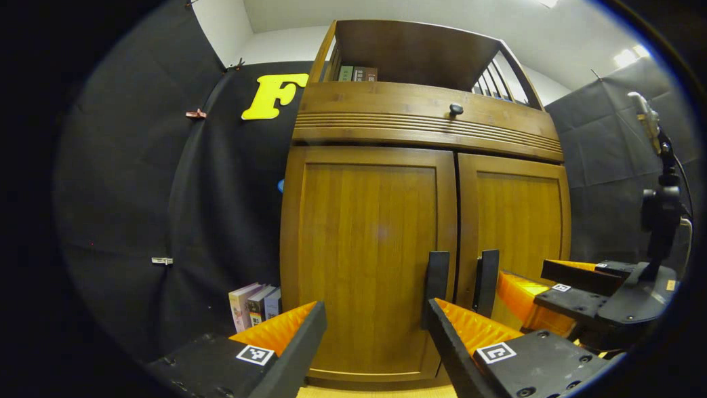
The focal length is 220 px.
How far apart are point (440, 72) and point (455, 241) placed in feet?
2.595

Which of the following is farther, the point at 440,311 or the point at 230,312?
the point at 230,312

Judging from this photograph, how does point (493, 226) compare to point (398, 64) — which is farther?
point (398, 64)

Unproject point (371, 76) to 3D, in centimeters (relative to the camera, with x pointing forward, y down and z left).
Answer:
(64.2, -48.1, -5.1)

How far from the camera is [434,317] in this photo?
0.390 ft

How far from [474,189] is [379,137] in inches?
7.27

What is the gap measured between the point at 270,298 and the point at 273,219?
1.398ft

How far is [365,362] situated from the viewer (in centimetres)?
27.6

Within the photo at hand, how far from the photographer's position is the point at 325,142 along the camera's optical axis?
35.1 cm

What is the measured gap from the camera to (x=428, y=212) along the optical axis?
31.3cm

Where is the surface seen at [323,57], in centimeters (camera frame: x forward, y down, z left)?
(44.6, -41.4, 8.8)

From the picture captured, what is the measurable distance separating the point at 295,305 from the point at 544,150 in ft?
1.906

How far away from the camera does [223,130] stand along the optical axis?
2.677 feet

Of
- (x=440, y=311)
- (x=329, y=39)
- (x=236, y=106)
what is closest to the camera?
(x=440, y=311)

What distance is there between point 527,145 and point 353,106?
0.359m

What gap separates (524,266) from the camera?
28.8 cm

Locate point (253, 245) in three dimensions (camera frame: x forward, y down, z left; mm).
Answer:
(790, 211, 407)

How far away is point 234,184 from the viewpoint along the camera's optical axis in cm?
80.3

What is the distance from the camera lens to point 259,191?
2.693 ft

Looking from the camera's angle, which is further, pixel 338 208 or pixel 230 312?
pixel 230 312

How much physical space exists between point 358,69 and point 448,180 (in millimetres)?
601

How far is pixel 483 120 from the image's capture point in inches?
13.34

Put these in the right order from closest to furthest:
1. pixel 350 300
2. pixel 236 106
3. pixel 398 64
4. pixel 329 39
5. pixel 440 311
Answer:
pixel 440 311 < pixel 350 300 < pixel 329 39 < pixel 398 64 < pixel 236 106
